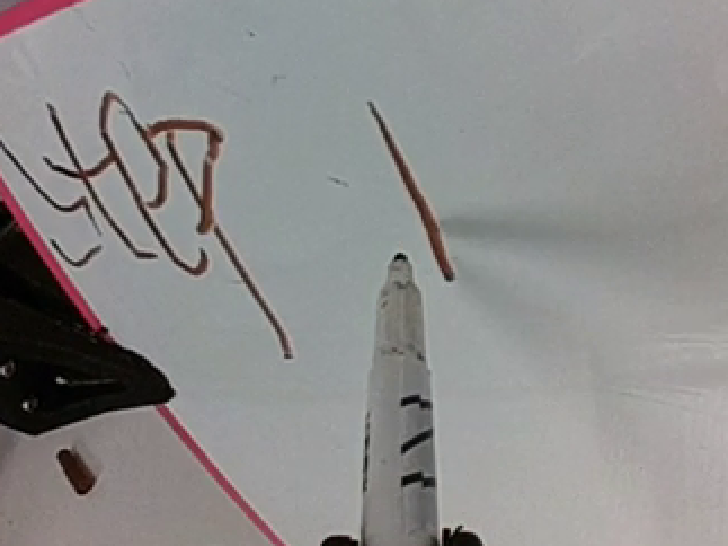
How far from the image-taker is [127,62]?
0.536 ft

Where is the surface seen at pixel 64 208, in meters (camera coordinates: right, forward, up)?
(-0.090, 0.221, 0.017)

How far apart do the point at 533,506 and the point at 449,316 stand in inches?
3.15

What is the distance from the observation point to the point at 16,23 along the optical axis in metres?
0.174

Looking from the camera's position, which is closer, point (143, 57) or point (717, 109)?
point (717, 109)

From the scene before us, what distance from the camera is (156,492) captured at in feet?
1.521

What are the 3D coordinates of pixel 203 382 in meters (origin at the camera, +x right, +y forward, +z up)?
(-0.053, 0.253, -0.037)

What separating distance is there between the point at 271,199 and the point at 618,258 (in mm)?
77

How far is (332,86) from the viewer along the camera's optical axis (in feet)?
0.466

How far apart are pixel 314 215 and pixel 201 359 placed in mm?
92

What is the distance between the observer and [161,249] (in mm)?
210

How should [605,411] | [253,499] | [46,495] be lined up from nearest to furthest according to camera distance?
[605,411] → [253,499] → [46,495]

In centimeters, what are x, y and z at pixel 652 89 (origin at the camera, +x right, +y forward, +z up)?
(4.5, 11.3, 2.8)

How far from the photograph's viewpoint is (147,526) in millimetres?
453

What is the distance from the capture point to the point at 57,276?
25.2 centimetres

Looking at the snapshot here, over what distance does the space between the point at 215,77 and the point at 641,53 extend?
0.283ft

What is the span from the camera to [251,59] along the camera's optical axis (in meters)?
0.147

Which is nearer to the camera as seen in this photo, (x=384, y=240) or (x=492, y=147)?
(x=492, y=147)

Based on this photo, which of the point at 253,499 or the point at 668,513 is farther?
the point at 253,499

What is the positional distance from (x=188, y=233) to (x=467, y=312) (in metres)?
0.076

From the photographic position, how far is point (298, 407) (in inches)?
9.27

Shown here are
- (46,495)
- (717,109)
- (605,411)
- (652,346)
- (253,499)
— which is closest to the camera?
(717,109)
